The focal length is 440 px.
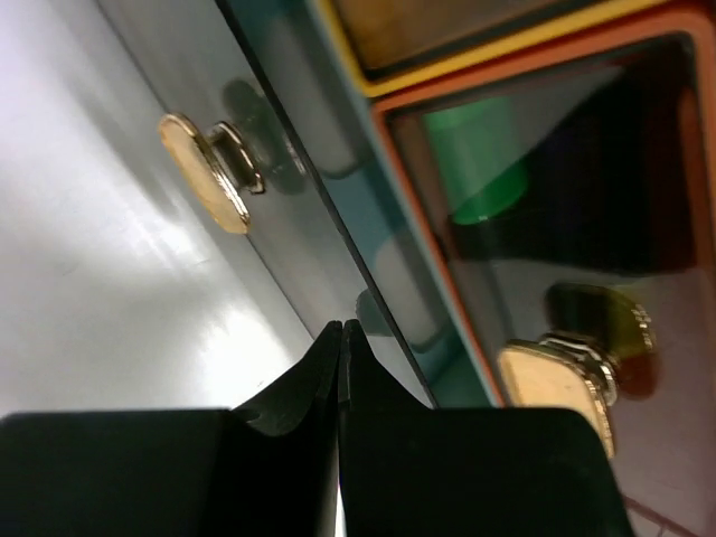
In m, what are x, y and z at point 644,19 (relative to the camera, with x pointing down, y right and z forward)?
(-0.035, 0.039, 0.060)

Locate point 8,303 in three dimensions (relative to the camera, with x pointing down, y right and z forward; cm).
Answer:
(1.0, -11.2, 13.9)

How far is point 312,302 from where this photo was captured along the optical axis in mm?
205

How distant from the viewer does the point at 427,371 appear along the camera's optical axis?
25.0 centimetres

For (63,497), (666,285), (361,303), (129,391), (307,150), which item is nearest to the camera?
(63,497)

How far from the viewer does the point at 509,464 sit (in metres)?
0.03

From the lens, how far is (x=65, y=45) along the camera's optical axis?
13.9 centimetres

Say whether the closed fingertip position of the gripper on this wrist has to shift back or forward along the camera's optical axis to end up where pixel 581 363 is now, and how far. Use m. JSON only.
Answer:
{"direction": "back", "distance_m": 0.045}

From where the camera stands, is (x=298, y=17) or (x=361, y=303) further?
(x=361, y=303)

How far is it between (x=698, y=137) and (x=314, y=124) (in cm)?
15.1

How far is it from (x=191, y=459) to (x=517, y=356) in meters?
0.10

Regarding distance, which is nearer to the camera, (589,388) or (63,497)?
(63,497)

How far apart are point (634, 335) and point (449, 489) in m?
0.09

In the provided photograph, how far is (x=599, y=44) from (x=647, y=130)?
0.02m

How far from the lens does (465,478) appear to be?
0.03m

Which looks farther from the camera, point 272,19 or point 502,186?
point 272,19

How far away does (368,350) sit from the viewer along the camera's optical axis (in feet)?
0.37

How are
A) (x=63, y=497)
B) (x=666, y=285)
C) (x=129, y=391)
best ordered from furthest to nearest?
1. (x=129, y=391)
2. (x=666, y=285)
3. (x=63, y=497)

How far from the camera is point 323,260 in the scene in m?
0.20

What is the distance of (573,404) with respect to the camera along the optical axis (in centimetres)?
10.6

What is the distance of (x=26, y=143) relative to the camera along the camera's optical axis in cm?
13.7

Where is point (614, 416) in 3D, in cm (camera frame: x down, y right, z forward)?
(4.0, 7.0, 12.0)

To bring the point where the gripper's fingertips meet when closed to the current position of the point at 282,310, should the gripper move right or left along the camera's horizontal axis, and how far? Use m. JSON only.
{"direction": "left", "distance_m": 0.029}

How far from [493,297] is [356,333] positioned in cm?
4.0

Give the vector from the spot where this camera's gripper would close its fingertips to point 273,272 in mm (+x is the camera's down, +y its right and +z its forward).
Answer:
(-19, -32, 43)

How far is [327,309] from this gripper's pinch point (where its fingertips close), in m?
0.06

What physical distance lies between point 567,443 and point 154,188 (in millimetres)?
162
